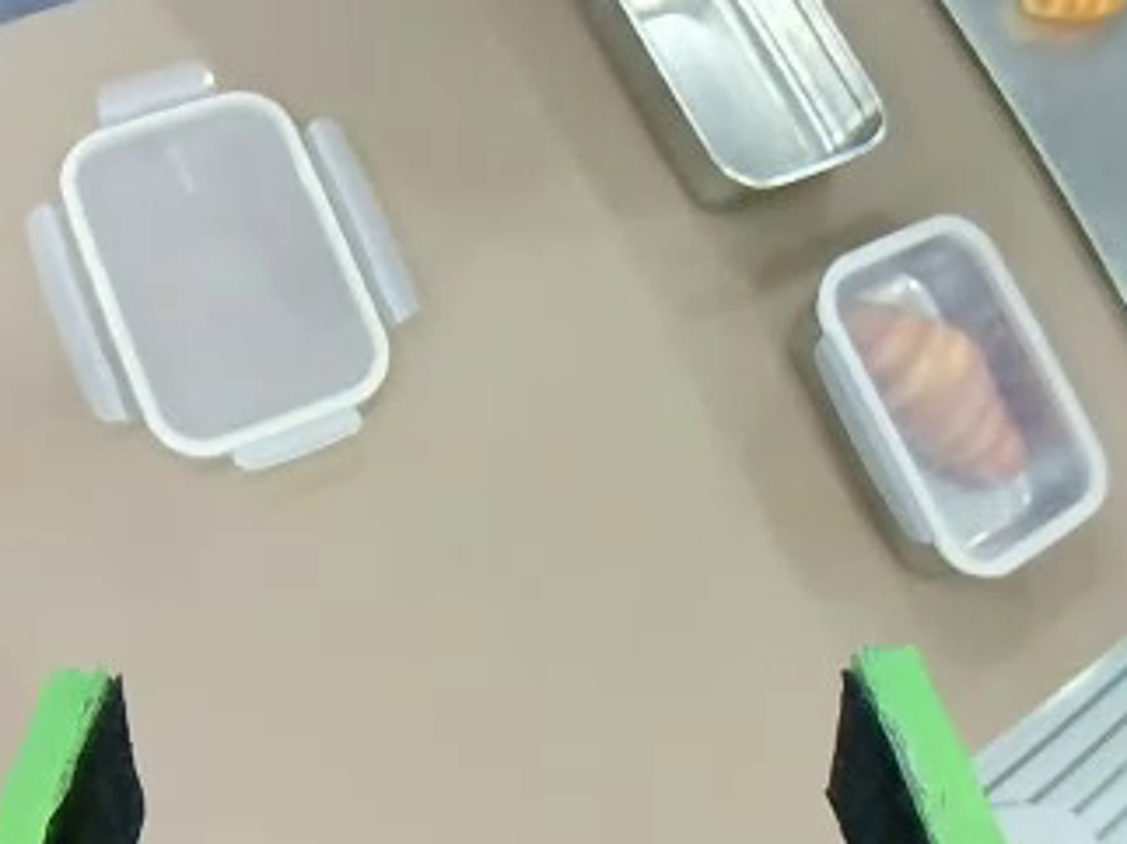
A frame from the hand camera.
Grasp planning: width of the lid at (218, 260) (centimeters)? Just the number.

12.9

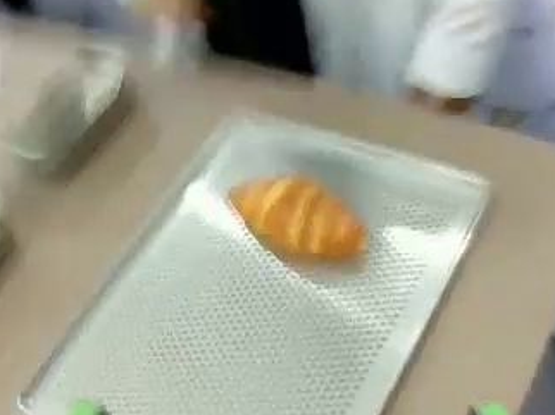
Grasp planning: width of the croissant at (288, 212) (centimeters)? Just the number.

7.2

